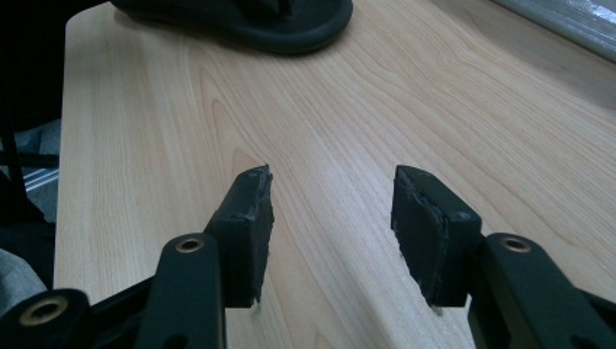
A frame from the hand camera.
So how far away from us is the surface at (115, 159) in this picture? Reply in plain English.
It's 0.231 m away.

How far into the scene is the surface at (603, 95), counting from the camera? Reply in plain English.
Looks like 0.198 m.

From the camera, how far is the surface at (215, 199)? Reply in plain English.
I'd say 0.197 m.

